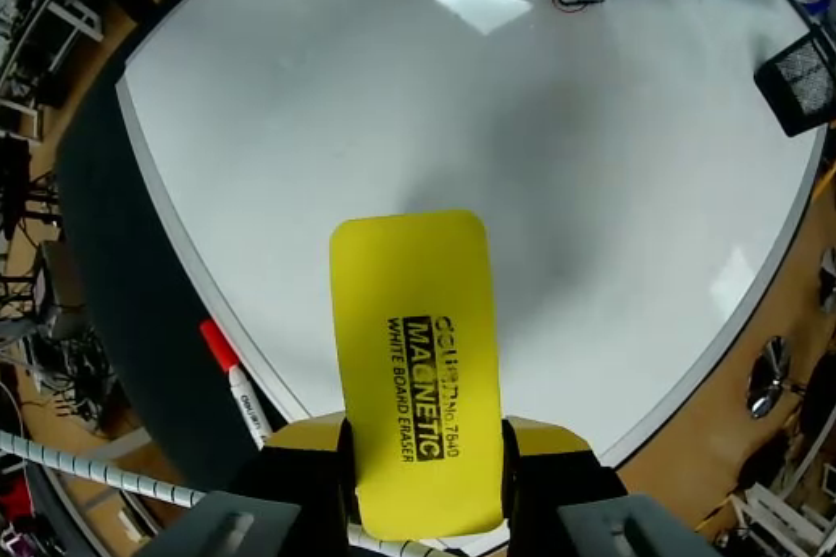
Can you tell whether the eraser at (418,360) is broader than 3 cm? Yes
